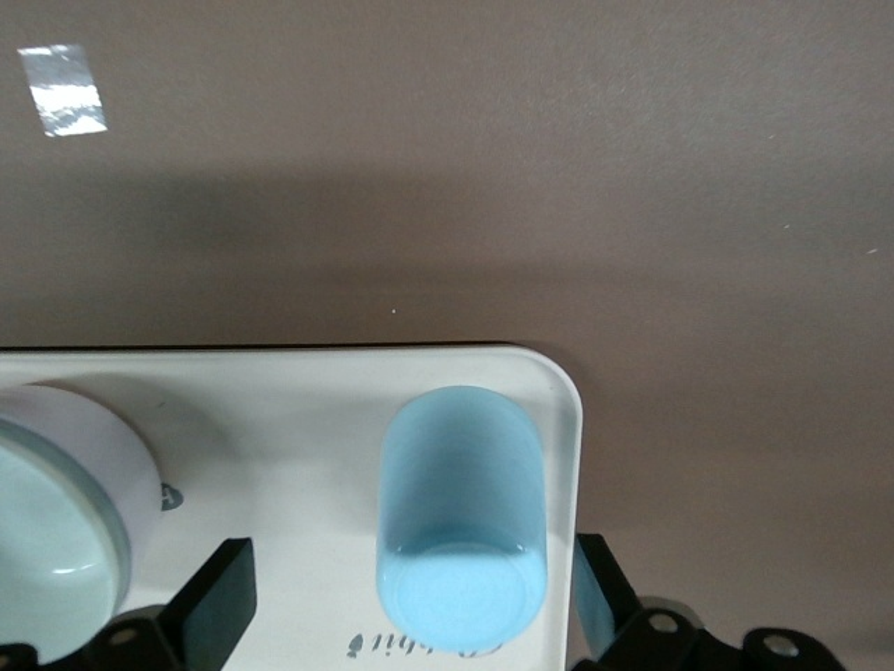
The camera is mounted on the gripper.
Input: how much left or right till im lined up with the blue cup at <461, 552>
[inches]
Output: About 0.5 inches right.
